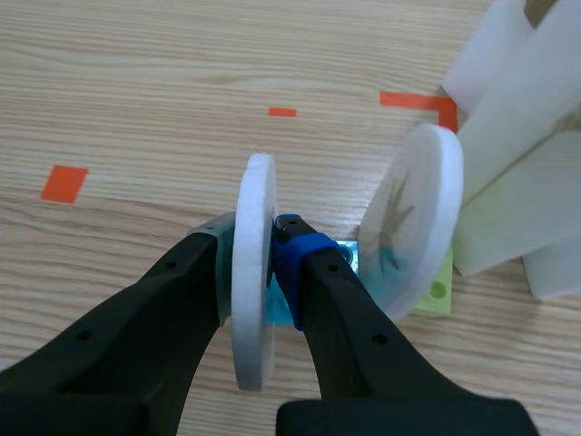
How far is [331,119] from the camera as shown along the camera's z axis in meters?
0.201

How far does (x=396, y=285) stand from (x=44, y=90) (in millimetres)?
226

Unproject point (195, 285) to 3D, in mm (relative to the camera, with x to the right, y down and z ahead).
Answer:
(-25, 17, 89)

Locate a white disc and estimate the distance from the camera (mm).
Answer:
(255, 186), 89 mm

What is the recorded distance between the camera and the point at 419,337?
0.532 feet

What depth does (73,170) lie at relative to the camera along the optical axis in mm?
189

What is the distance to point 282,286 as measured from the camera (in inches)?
4.25

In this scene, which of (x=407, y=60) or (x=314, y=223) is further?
(x=407, y=60)

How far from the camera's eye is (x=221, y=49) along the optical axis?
0.715 ft

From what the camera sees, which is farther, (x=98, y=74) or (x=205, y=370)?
(x=98, y=74)

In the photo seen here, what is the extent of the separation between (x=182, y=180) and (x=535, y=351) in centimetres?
19.0

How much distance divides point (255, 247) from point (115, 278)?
4.68 inches

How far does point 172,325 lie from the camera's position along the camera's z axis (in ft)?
0.263

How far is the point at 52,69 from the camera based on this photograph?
0.695ft

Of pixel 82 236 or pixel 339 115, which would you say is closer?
pixel 82 236

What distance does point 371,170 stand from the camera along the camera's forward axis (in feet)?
0.625

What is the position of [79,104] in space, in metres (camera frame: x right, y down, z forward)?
(-0.126, -0.065, 0.203)

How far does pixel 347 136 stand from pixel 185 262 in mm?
135
